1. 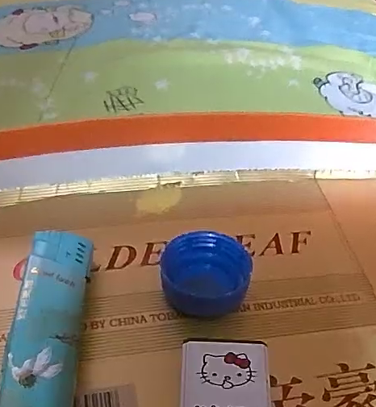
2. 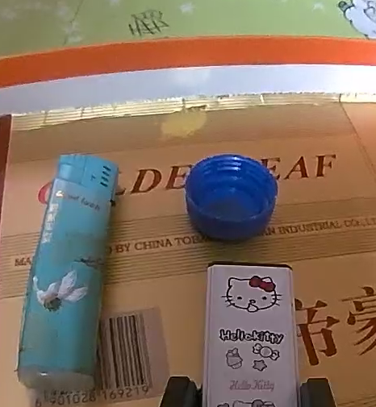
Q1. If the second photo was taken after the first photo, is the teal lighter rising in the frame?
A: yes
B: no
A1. A

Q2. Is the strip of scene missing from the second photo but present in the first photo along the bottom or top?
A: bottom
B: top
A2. B

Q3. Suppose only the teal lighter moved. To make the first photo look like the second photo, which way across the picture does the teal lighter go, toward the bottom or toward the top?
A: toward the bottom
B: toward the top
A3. B

